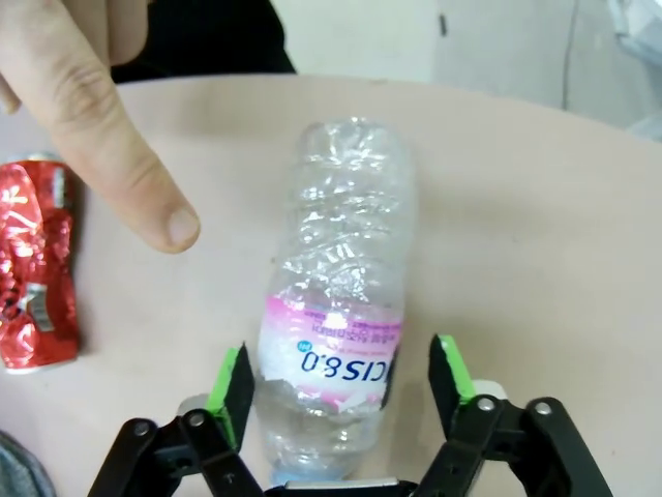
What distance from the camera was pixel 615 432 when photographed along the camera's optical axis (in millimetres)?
154

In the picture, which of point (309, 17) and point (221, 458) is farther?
point (309, 17)

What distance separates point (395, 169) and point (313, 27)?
3.855ft

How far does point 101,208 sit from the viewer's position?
195mm

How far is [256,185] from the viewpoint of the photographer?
18.2cm

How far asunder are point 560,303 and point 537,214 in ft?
0.149

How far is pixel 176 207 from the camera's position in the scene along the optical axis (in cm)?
9.5

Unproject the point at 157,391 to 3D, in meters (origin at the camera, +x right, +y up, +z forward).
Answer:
(-0.097, -0.075, 0.189)

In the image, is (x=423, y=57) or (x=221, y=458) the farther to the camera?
(x=423, y=57)

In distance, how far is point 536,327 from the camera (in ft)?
0.535

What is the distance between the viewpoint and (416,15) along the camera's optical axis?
1.023m

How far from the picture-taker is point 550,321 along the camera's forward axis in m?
0.162

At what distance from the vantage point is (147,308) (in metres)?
0.190

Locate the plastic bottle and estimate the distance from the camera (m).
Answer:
(336, 260), 0.130 m

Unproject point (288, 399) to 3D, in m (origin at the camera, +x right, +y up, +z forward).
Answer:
(-0.015, -0.052, 0.132)

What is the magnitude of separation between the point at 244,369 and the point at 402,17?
1238 millimetres

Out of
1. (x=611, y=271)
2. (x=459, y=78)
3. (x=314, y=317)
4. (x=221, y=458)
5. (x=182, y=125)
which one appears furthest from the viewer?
(x=459, y=78)

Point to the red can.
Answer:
(36, 269)

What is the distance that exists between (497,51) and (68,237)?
4.049 feet
